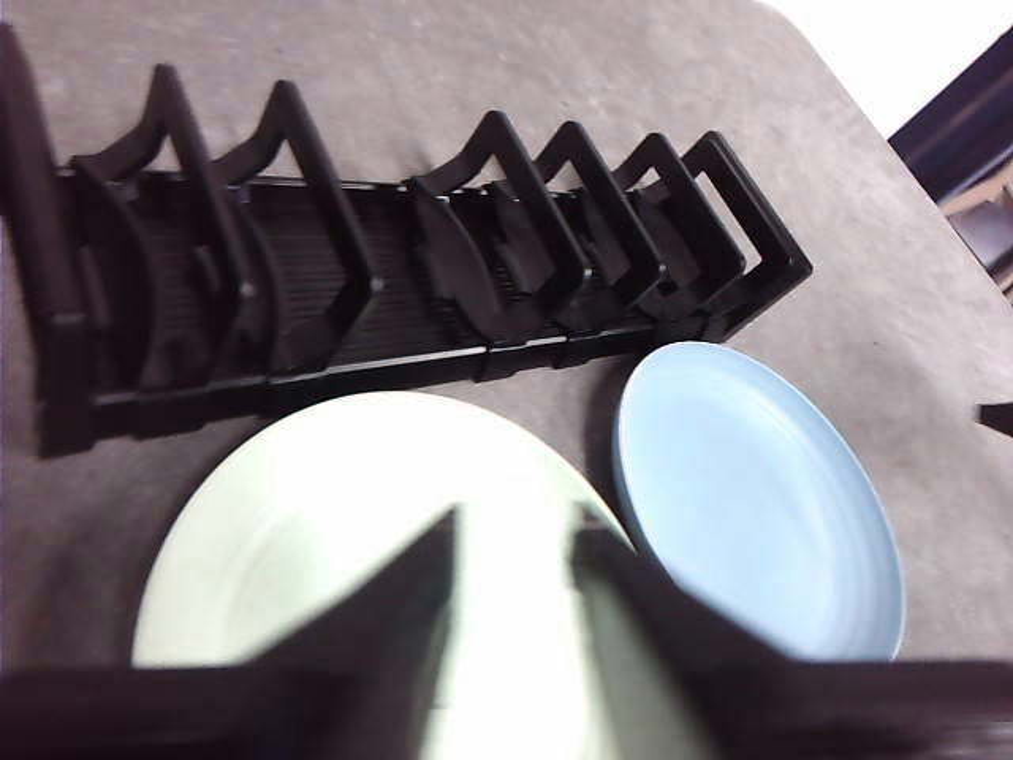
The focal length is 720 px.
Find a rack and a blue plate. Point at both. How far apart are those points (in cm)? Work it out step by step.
Rack: pixel (132, 307), depth ≈ 26.8 cm
Blue plate: pixel (744, 491), depth ≈ 42.4 cm
Difference across the image ≈ 29.2 cm
Depth difference = 42.4 − 26.8 = 15.6 cm
Straight-line distance = √(difference across the image² + depth difference²) = √(29.2² + 15.6²) = 33.1 cm
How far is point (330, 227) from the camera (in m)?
0.275
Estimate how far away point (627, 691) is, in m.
0.093
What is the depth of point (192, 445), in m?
0.278
